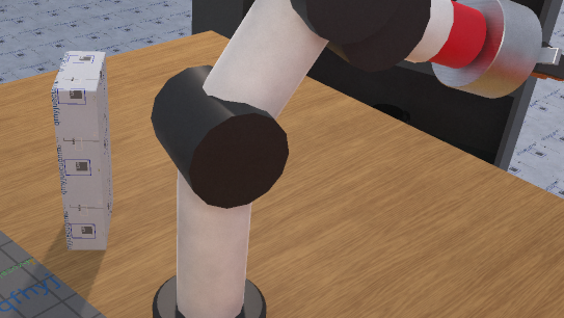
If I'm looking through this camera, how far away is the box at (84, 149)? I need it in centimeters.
About 61.9 centimeters.
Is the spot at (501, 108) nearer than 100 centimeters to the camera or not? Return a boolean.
False
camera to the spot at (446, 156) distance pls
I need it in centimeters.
About 91.3 centimeters.
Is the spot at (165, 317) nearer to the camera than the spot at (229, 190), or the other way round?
The spot at (229, 190).
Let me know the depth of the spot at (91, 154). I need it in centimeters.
About 62.2 centimeters.
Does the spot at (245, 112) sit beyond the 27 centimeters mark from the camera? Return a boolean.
True
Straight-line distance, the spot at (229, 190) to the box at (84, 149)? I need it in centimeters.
About 20.4 centimeters.
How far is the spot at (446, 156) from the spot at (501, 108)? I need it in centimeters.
About 93.1 centimeters.
